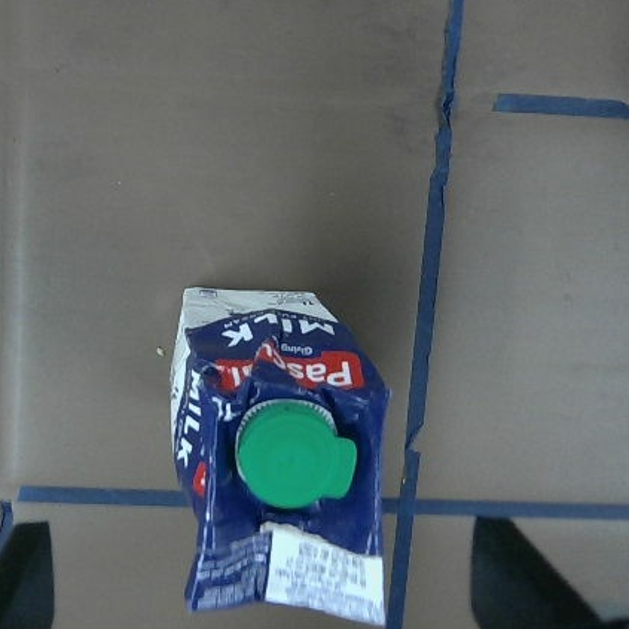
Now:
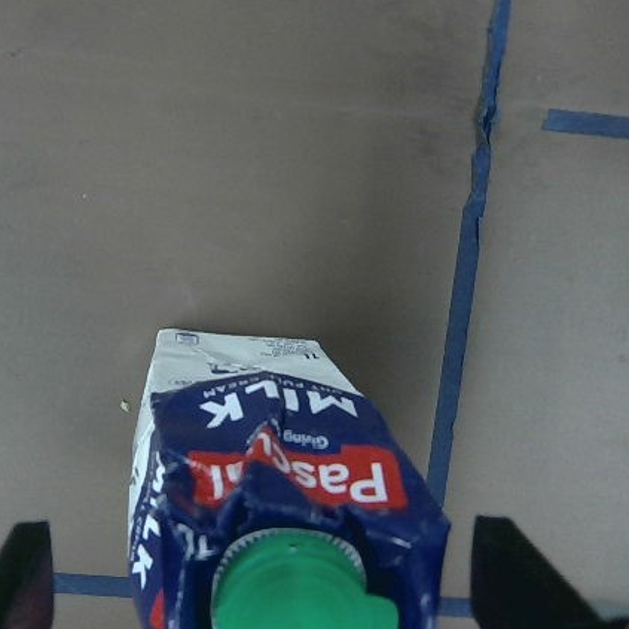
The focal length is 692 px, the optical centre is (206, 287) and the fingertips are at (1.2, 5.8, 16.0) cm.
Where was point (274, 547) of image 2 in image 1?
[275, 409]
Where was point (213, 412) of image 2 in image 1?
[231, 337]
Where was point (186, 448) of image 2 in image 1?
[213, 358]
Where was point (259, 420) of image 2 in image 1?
[263, 338]
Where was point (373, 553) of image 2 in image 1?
[340, 414]
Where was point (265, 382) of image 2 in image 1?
[268, 315]
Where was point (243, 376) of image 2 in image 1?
[252, 312]
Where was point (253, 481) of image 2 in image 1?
[260, 370]
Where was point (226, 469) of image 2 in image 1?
[242, 369]
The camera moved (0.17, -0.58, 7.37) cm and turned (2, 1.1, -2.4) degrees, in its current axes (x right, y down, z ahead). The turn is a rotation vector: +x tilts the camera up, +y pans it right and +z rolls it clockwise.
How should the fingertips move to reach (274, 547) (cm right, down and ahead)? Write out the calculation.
Same point in image 1: (275, 409)
Lens distortion: small
Corrected for the turn = (275, 409) rotated by (-2, -1.1, 2.4) degrees = (256, 436)
Shift in y = 436 − 547 = -111 px
Pixels from centre = 436 − 287 = 149 px
Depth = (focal length × move down − pixels from centre × move ahead) ÷ shift = (692 × (-0.58) − 149 × 7.37) ÷ (-111) = (-401.36 − 1098.13) ÷ (-111) = -1499.49 ÷ (-111) = 13.5 cm
Right of the camera = (x − centre x) × depth ÷ focal length = (274 − 206) × 13.5 ÷ 692 = 1.3 cm
Down from the camera = (y − centre y) × depth ÷ focal length = (547 − 287) × 13.5 ÷ 692 = 5.1 cm
From the fingertips = (right, down, depth) − fingertips = (1.3, 5.1, 13.5) − (1.2, 5.8, 16.0) = (0.1, -0.7, -2.5) cm
If I closed now, would that point be between the fingertips? yes
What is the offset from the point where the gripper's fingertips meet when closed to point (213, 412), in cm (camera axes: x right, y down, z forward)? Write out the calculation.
Same point in image 1: (231, 337)
Lens distortion: small
Corrected for the turn = (231, 337) rotated by (-2, -1.1, 2.4) degrees = (215, 362)
Shift in y = 362 − 412 = -50 px
Pixels from centre = 362 − 287 = 75 px
Depth = (focal length × move down − pixels from centre × move ahead) ÷ shift = (692 × (-0.58) − 75 × 7.37) ÷ (-50) = (-401.36 − 552.75) ÷ (-50) = -954.11 ÷ (-50) = 19.1 cm
Right of the camera = (x − centre x) × depth ÷ focal length = (213 − 206) × 19.1 ÷ 692 = 0.2 cm
Down from the camera = (y − centre y) × depth ÷ focal length = (412 − 287) × 19.1 ÷ 692 = 3.5 cm
From the fingertips = (right, down, depth) − fingertips = (0.2, 3.5, 19.1) − (1.2, 5.8, 16.0) = (-1.0, -2.3, 3.1) cm
If I closed now, would that point be between the fingertips? no
